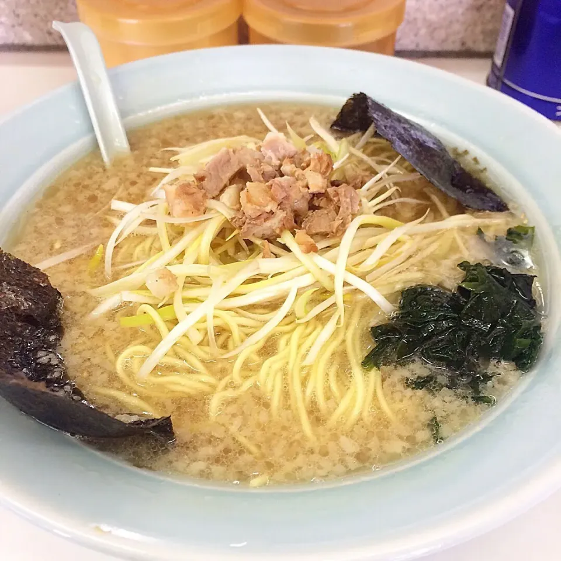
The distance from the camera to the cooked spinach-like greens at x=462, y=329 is 0.289m.
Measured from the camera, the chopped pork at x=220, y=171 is 0.323m away.
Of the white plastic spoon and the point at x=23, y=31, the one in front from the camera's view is the white plastic spoon.
